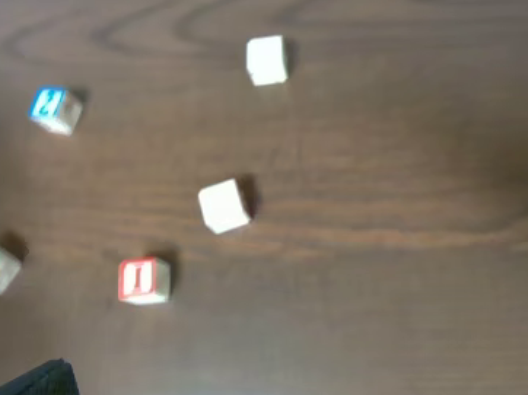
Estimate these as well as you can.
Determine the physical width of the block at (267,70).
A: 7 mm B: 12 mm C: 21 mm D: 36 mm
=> D
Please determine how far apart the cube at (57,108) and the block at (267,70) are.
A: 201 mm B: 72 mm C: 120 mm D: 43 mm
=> A
